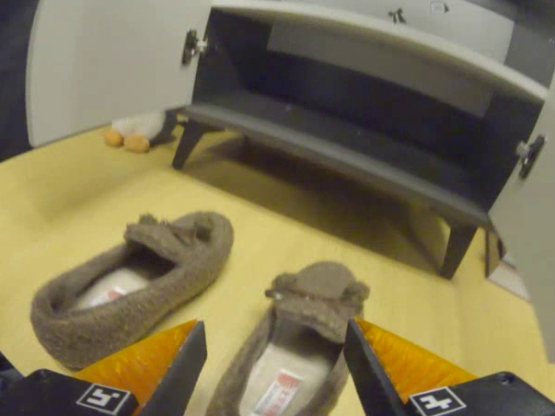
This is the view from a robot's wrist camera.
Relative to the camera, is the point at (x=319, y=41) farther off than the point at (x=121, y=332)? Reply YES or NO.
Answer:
YES
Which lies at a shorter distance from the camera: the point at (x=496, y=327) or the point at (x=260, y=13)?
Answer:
the point at (x=496, y=327)
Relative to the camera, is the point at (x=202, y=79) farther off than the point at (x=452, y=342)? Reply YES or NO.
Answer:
YES
